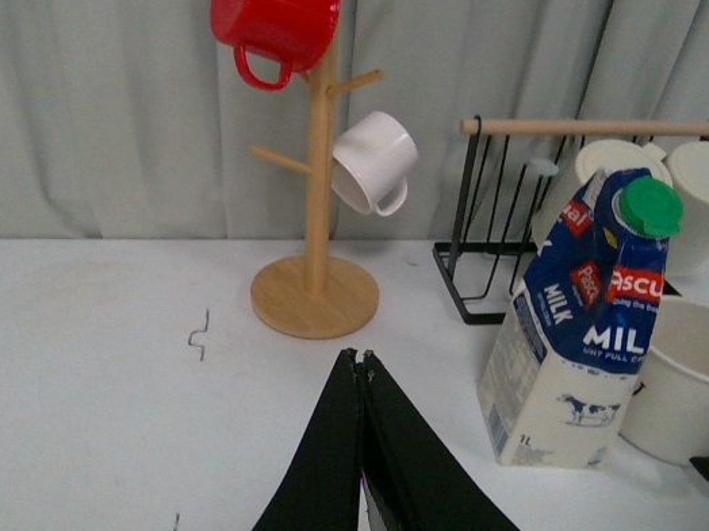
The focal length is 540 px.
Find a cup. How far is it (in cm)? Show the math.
Location: (374, 154)
Edges: (358, 211), (386, 115)
Apparent size = sqrt((386 - 358)^2 + (211 - 115)^2) = 100 px
Actual size: about 9.2 cm
Distance = focal length * actual size / apparent size = 540 * 9.2 / 100 = 49.7 cm
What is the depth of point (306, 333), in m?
0.486
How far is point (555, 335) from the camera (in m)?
0.322
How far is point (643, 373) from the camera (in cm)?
36.5
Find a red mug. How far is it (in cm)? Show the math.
Location: (275, 6)
Edges: (211, 2), (331, 41)
Apparent size = sqrt((331 - 211)^2 + (41 - 2)^2) = 126 px
Actual size: about 9.0 cm
Distance = focal length * actual size / apparent size = 540 * 9.0 / 126 = 38.6 cm
